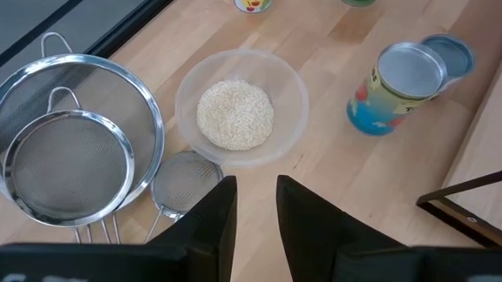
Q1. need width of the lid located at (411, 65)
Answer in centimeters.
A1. Just about 6.4 centimeters.

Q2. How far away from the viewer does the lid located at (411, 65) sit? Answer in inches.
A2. Roughly 11.5 inches.

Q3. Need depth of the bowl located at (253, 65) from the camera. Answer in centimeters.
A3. About 37.3 centimeters.

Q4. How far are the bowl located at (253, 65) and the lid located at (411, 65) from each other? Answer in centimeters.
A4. 17.9 centimeters

